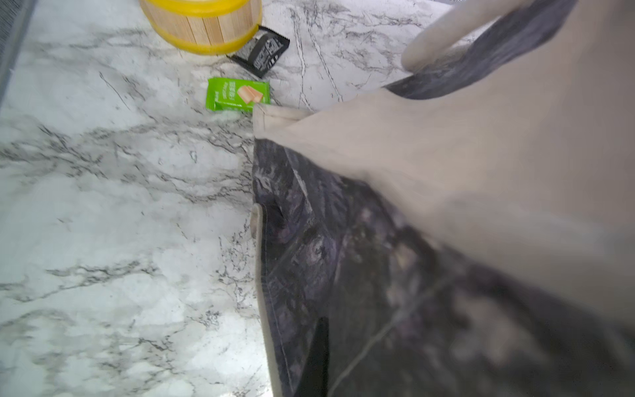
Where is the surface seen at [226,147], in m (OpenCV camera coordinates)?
(-0.127, -0.066, 0.289)

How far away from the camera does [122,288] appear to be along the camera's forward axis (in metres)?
0.233

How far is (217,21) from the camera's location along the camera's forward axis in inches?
10.88

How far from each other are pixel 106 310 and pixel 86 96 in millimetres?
237

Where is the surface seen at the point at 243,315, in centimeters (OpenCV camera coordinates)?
(-8.9, 11.9, 24.8)

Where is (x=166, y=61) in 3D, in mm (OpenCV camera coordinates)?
(-213, -177, 300)

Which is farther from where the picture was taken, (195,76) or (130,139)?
(195,76)

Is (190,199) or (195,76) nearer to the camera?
(190,199)

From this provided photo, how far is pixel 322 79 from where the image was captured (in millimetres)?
342

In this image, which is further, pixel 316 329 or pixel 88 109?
pixel 88 109

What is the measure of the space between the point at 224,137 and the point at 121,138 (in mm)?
116

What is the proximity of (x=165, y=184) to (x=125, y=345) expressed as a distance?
160 mm

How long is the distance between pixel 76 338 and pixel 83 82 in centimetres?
27.5

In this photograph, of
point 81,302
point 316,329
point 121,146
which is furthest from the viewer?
point 121,146

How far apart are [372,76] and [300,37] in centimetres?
12.8

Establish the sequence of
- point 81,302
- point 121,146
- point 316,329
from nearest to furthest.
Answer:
point 316,329
point 81,302
point 121,146

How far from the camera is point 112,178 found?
0.255m

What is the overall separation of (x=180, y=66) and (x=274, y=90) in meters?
0.129

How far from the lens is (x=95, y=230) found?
0.240 metres

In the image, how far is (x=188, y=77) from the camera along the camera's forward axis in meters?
0.301

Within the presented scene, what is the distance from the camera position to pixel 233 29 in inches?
11.65

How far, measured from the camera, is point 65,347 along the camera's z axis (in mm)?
214

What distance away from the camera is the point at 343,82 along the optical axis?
349 mm
